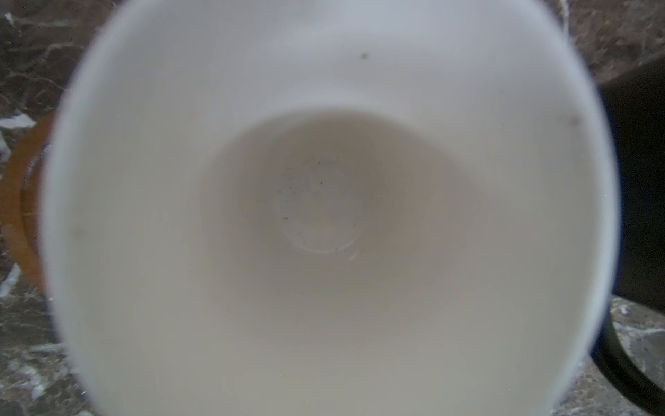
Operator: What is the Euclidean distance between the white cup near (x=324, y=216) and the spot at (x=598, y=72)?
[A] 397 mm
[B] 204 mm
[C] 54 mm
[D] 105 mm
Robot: [B]
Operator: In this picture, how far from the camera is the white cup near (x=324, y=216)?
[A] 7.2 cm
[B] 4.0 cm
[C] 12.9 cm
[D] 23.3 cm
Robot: [C]
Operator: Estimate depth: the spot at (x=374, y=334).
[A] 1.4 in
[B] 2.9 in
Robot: [B]
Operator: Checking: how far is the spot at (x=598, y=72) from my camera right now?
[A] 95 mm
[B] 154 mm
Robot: [B]
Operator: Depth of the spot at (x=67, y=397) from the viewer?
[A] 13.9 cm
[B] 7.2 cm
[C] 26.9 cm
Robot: [A]
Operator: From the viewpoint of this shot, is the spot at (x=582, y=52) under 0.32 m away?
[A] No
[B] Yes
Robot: [B]
